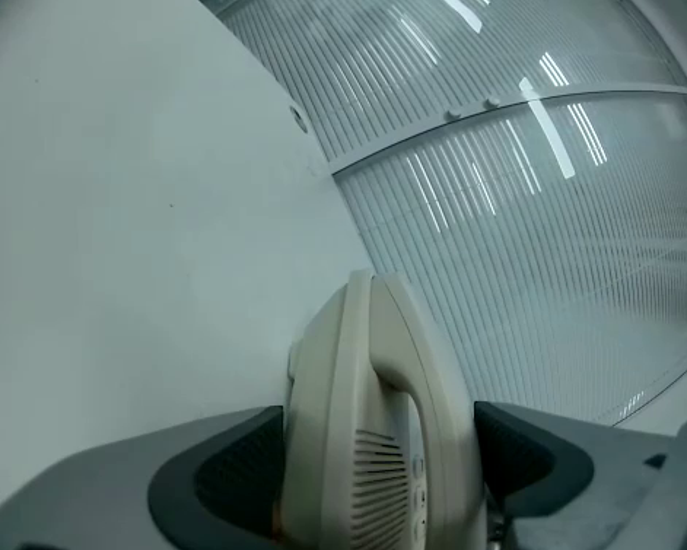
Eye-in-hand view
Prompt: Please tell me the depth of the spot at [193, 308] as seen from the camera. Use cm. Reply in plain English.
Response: Depth: 10.8 centimetres.

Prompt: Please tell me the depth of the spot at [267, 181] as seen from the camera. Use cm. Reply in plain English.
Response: Depth: 24.0 centimetres.

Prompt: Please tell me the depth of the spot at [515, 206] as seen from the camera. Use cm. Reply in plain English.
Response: Depth: 43.4 centimetres.

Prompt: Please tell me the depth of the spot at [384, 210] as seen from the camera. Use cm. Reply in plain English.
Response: Depth: 53.6 centimetres.

